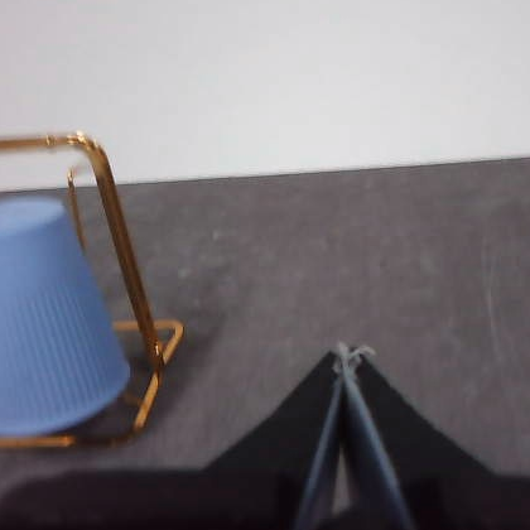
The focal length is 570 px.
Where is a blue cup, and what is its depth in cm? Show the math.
Position in the image: (43, 364)
Endpoints: (14, 198), (56, 430)
Span in pixels = √((56 - 14)² + (430 - 198)²) = 236 px
Physical span ≈ 12.3 cm
Depth = focal length · physical span / span in pixels = 570 · 12.3 / 236 = 29.7 cm
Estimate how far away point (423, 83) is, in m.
0.738
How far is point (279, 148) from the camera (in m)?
0.765
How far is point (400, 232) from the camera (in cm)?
58.5
